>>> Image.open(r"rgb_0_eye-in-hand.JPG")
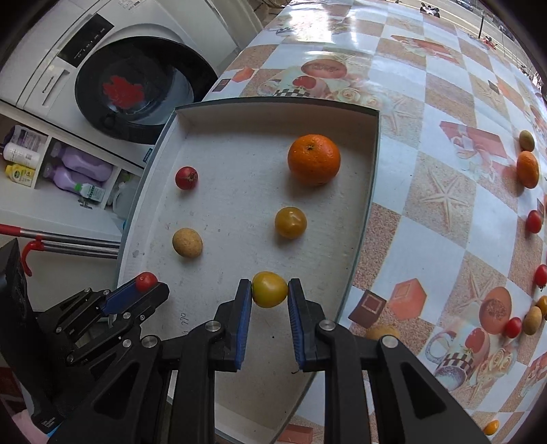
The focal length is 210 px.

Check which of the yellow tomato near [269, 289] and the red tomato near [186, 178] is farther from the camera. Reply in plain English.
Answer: Farther: the red tomato
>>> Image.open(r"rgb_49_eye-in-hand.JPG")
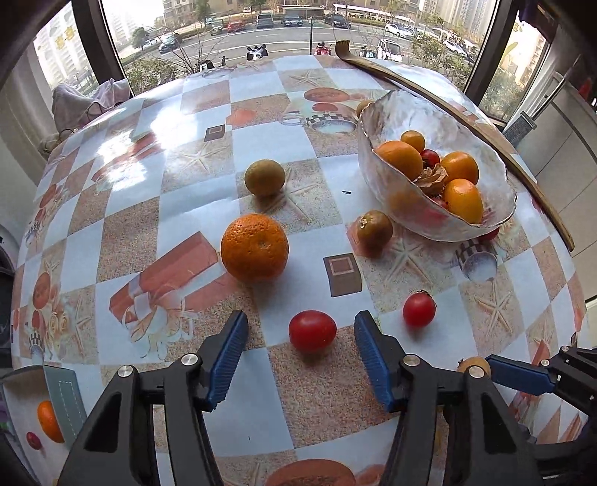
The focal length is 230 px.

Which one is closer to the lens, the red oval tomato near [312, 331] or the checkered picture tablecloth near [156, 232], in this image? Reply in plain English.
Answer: The nearer one is the red oval tomato.
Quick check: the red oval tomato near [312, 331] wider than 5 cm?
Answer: no
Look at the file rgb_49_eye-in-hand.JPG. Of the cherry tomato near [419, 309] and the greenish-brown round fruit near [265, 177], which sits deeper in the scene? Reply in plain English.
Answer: Farther: the greenish-brown round fruit
